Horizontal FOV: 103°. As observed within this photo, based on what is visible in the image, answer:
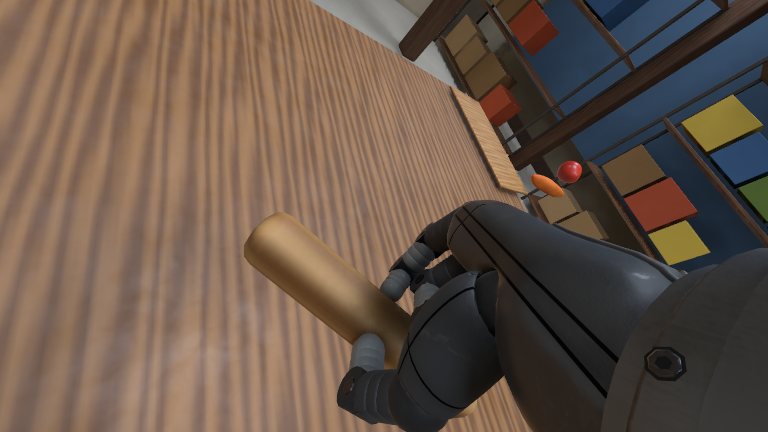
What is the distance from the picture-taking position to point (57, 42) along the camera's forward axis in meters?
0.38

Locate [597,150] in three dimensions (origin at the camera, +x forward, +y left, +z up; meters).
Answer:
(4.097, -2.830, 0.868)

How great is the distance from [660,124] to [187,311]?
16.221 ft

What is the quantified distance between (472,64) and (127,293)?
4.54 metres

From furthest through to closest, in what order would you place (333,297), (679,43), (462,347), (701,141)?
(679,43), (701,141), (333,297), (462,347)

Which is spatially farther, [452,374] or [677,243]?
[677,243]

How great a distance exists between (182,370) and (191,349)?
20 mm

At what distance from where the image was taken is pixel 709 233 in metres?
3.28

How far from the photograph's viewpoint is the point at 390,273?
0.15 m

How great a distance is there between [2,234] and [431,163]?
0.78 meters

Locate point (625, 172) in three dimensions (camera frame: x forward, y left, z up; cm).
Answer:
(296.2, -231.4, 41.7)

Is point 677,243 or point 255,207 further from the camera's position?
point 677,243

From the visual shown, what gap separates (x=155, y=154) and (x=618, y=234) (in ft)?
16.97

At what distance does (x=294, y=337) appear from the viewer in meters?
0.39

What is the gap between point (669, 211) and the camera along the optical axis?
270.9 centimetres

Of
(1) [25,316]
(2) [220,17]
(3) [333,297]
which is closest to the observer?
(3) [333,297]

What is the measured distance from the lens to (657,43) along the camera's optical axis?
3.73 m

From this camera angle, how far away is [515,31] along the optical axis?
3.68 m

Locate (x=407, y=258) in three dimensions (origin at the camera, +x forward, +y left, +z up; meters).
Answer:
(0.153, -0.012, -0.021)

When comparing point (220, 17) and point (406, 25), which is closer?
point (220, 17)

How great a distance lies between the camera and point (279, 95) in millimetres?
600

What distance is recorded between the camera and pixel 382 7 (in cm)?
382.5

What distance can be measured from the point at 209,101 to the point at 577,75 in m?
5.21
